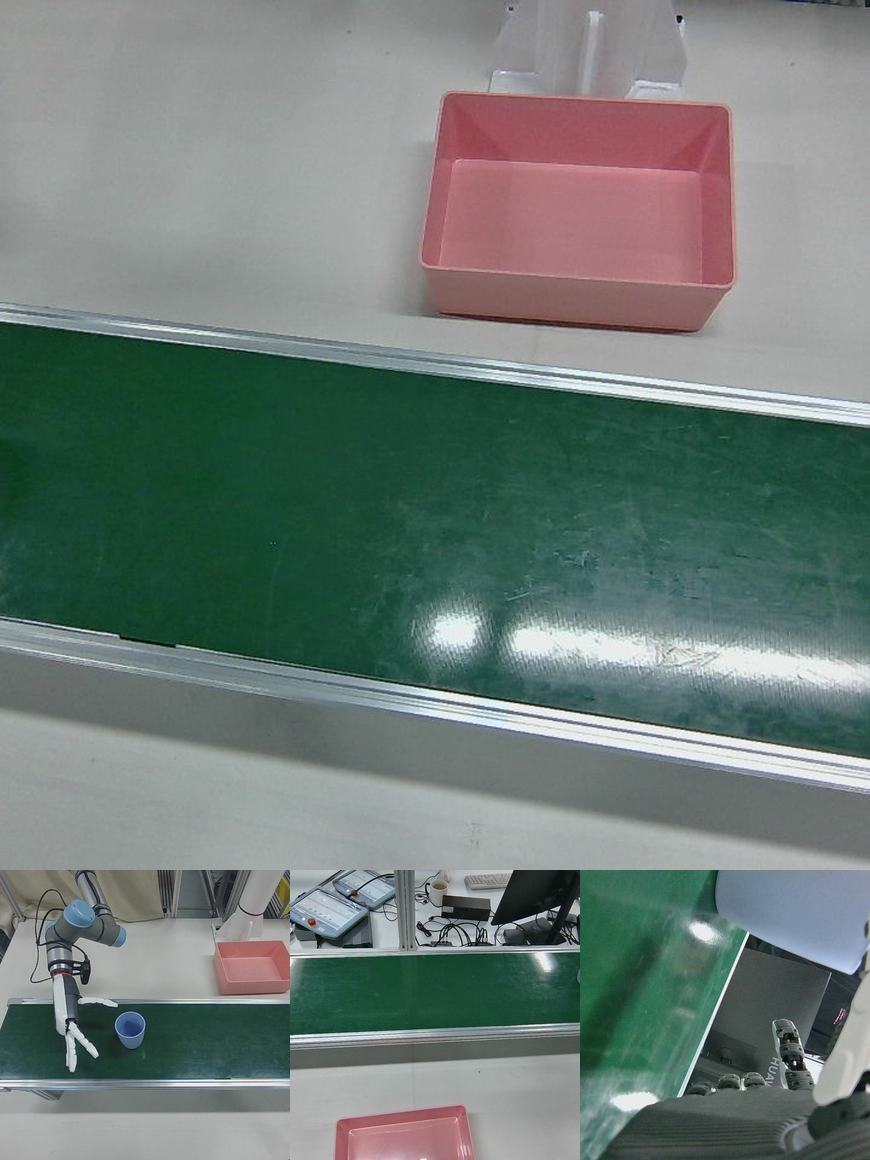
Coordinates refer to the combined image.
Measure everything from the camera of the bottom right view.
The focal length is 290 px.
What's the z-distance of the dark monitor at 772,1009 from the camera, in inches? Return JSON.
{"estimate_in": 24.8}
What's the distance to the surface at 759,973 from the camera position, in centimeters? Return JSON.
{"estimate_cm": 63.8}
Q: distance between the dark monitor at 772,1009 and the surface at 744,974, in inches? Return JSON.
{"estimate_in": 4.0}
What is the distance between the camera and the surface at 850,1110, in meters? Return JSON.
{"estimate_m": 0.065}
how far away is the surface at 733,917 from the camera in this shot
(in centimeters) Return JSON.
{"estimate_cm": 18.8}
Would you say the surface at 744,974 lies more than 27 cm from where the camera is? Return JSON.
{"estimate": true}
